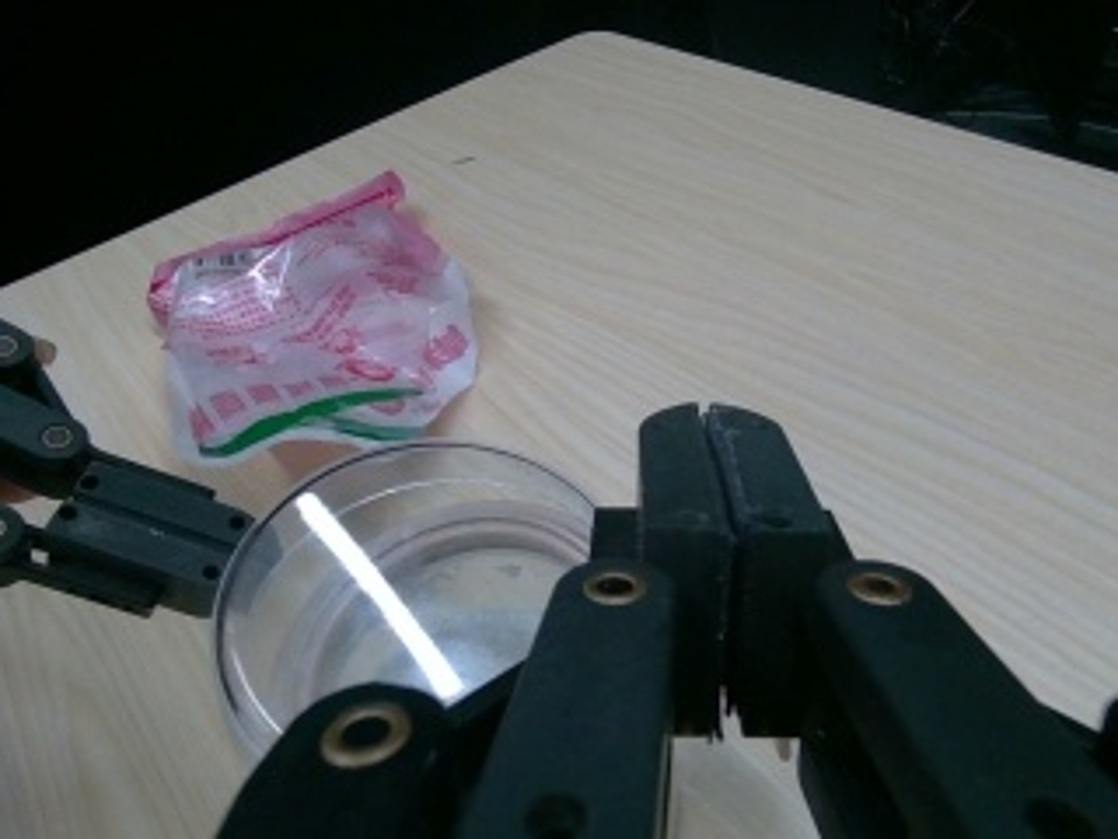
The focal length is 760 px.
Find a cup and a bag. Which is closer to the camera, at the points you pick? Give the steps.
Cup: at (407, 585), depth: about 17.1 cm
Bag: at (319, 323), depth: about 35.1 cm
Compare the depths: 17.1 < 35.1
Closer: cup
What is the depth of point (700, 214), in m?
0.433
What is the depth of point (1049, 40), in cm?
153.2
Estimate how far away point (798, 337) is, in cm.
35.3
